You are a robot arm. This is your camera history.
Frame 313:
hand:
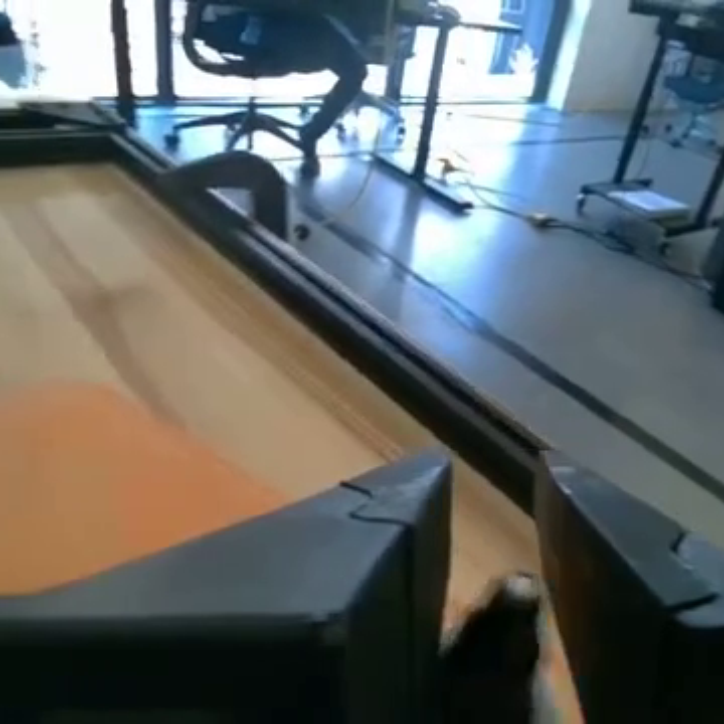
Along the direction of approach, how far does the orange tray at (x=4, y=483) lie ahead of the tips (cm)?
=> 7.8 centimetres.
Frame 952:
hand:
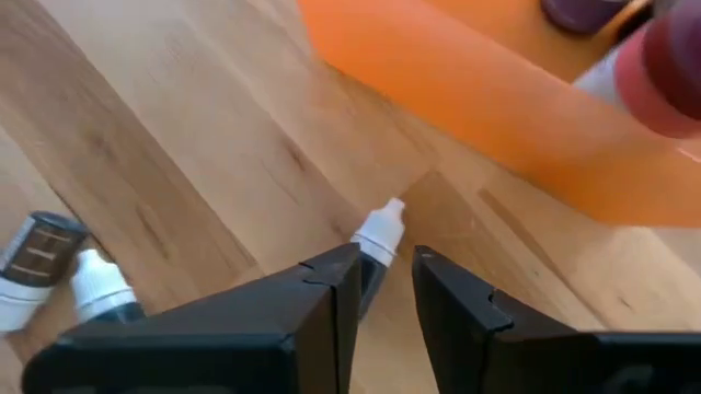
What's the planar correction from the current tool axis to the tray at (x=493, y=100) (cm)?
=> Roughly 3.4 centimetres to the right and 4.5 centimetres up.
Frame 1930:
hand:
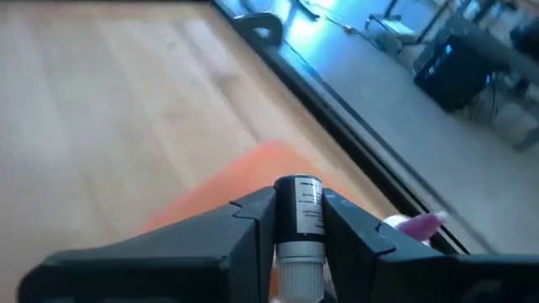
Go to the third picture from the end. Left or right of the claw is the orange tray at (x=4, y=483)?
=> Left for the orange tray at (x=4, y=483).
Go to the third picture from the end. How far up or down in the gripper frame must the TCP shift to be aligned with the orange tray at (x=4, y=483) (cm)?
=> Target offset 5.0 centimetres down.
